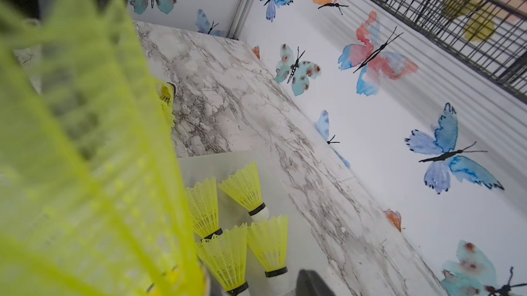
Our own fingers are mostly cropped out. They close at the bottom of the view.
(1) quick check: the stray shuttlecock at (x=267, y=234) left or right of the tool tip
Solution: right
(2) Is the gap between the fingertips and the neon yellow shuttlecock at (x=202, y=193) smaller than 280mm?
Solution: Yes.
(3) How far forward along the gripper's pointing direction does the stray shuttlecock at (x=267, y=234) sit relative to the gripper's fingertips in millimetres? Leave out the unit.
Solution: 148
